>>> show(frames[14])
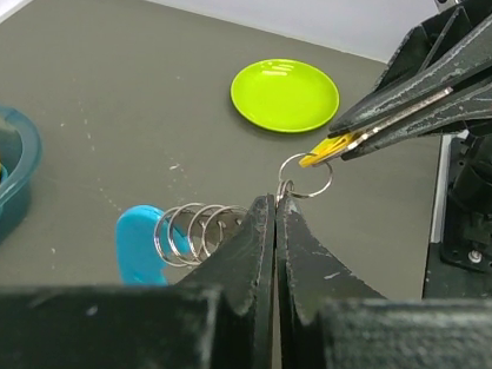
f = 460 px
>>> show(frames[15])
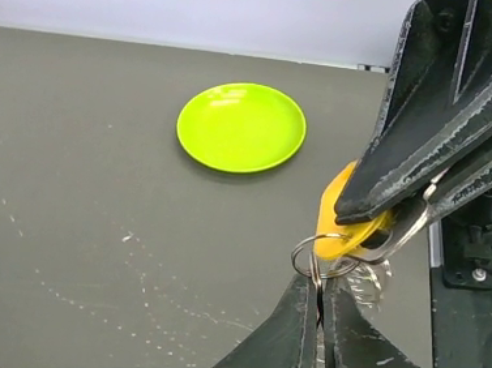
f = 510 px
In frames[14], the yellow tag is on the right.
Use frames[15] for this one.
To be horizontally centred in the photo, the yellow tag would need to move left.
